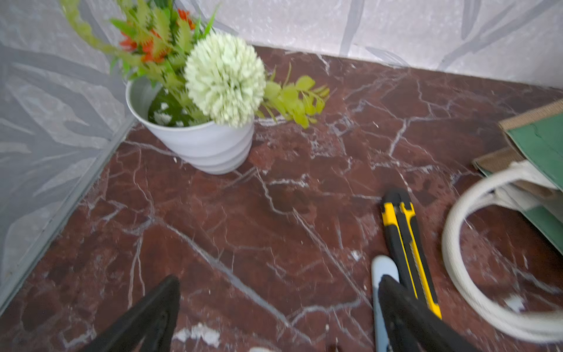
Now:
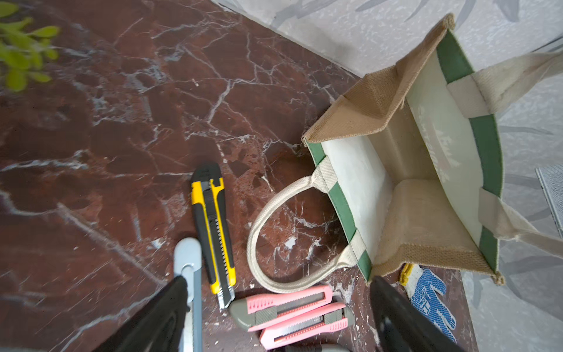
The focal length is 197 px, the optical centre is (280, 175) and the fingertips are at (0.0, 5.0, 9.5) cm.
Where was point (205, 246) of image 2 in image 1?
[402, 268]
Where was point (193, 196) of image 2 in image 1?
[387, 217]
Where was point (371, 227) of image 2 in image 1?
out of view
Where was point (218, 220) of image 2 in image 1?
[413, 244]
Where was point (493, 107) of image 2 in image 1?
out of view
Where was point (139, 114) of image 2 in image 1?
[337, 150]
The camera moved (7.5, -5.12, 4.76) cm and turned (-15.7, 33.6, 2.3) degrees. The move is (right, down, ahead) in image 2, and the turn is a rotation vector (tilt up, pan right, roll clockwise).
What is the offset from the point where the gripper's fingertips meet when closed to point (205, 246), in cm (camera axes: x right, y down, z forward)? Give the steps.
In image 1: (402, 268)
Lens distortion: small
Corrected for the turn = (402, 268) rotated by (15.7, -33.6, -2.3) degrees = (271, 197)
Shift in x = 271 − 205 = 66 px
Pixels from centre = 271 − 280 = -9 px
Depth = (focal length × move right − pixels from centre × move ahead) ÷ shift = (197 × 7.5 − (-9) × 4.76) ÷ 66 = (1477.5 − (-42.84)) ÷ 66 = 1520.34 ÷ 66 = 23.0 cm
Right of the camera ≈ -8.8 cm
Down from the camera ≈ 7.8 cm
From the fingertips = (right, down, depth) − fingertips = (-8.8, 7.8, 23.0) − (0.0, 5.0, 9.5) = (-8.8, 2.8, 13.5) cm
Between the fingers? no
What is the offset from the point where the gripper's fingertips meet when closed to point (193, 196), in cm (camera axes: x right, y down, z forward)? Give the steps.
In image 1: (387, 217)
Lens distortion: small
Corrected for the turn = (387, 217) rotated by (15.7, -33.6, -2.3) degrees = (262, 158)
Shift in x = 262 − 193 = 69 px
Pixels from centre = 262 − 280 = -18 px
Depth = (focal length × move right − pixels from centre × move ahead) ÷ shift = (197 × 7.5 − (-18) × 4.76) ÷ 69 = (1477.5 − (-85.68)) ÷ 69 = 1563.18 ÷ 69 = 22.7 cm
Right of the camera = (x − centre x) × depth ÷ focal length = (193 − 280) × 22.7 ÷ 197 = -10.0 cm
Down from the camera = (y − centre y) × depth ÷ focal length = (196 − 175) × 22.7 ÷ 197 = 2.4 cm
From the fingertips = (right, down, depth) − fingertips = (-10.0, 2.4, 22.7) − (0.0, 5.0, 9.5) = (-10.0, -2.6, 13.2) cm
Between the fingers? no
